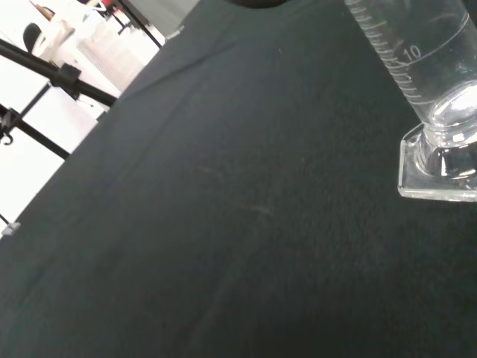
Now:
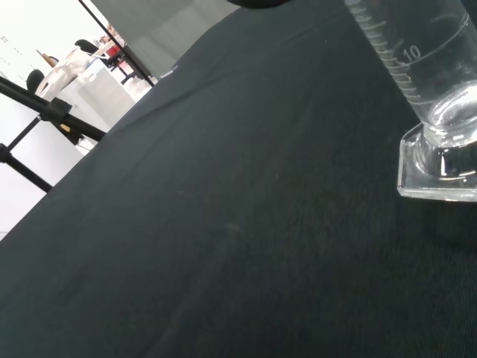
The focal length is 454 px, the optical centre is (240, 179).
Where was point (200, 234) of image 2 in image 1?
[230, 215]
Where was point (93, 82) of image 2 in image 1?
[92, 36]
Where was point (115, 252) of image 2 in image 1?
[146, 228]
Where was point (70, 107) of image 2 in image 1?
[79, 72]
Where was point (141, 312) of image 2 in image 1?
[181, 289]
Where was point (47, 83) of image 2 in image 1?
[44, 38]
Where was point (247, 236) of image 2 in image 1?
[277, 220]
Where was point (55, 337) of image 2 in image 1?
[99, 309]
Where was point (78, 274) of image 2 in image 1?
[112, 248]
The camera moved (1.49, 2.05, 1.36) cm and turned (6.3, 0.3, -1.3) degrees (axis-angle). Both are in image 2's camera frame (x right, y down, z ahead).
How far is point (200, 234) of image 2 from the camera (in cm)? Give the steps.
In image 1: (230, 215)
Lens distortion: small
Without the rotation = (230, 215) rotated by (-6.3, -0.3, 1.3) degrees = (226, 266)
Disparity in y = 266 - 234 = 32 px
Pixels from centre = 266 - 179 = 87 px
Depth = (focal length * move down - pixels from centre * move ahead) / disparity = (454 * 2.05 - 87 * 1.36) / 32 = (930.7 - 118.32) / 32 = 812.38 / 32 = 25.4 cm
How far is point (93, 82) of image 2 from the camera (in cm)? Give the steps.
In image 1: (92, 36)
Lens distortion: small
Without the rotation = (92, 36) rotated by (-6.3, -0.3, 1.3) degrees = (96, 86)
Disparity in y = 86 - 82 = 4 px, too small to triangulate
Depth by eye ~ 244.7 cm
